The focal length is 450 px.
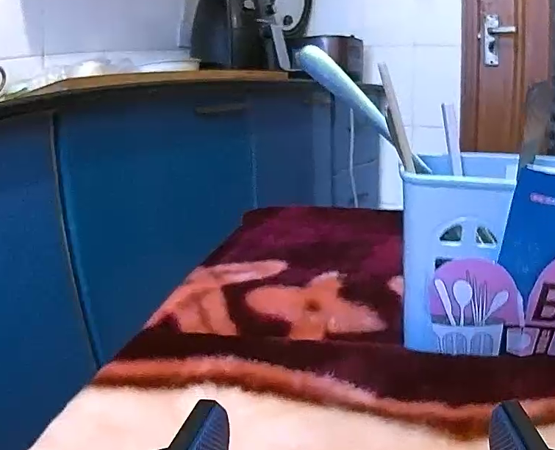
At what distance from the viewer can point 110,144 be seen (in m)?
0.67

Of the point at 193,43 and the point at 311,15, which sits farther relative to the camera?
the point at 311,15

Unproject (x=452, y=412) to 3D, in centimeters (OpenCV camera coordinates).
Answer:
(8.2, 9.0, 19.3)

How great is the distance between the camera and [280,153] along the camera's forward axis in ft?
3.52

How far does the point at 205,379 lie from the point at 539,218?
198 millimetres

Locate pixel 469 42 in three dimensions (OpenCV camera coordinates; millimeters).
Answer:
(605, -633, 1333)

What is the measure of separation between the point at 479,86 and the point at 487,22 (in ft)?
0.75

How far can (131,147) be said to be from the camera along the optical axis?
70.3 cm

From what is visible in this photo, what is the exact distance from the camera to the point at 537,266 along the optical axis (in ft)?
0.68

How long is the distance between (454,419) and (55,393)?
619 mm

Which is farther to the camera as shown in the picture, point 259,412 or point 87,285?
point 87,285

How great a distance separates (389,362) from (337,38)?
1330 mm

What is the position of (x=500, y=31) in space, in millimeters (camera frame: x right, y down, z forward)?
(691, -663, 1264)

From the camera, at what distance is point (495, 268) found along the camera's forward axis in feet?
0.71

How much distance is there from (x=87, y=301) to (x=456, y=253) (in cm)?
58.7

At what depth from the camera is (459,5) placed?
133.9 cm

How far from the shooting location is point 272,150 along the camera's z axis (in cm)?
104.1

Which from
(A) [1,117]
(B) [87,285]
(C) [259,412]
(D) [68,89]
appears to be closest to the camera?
(C) [259,412]

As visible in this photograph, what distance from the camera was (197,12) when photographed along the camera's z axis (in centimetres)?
121.3

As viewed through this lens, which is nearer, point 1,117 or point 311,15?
point 1,117

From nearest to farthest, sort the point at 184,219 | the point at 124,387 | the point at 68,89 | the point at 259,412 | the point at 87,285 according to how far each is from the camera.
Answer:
the point at 259,412 < the point at 124,387 < the point at 68,89 < the point at 87,285 < the point at 184,219

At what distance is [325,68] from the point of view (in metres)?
0.29

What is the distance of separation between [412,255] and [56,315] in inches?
21.88
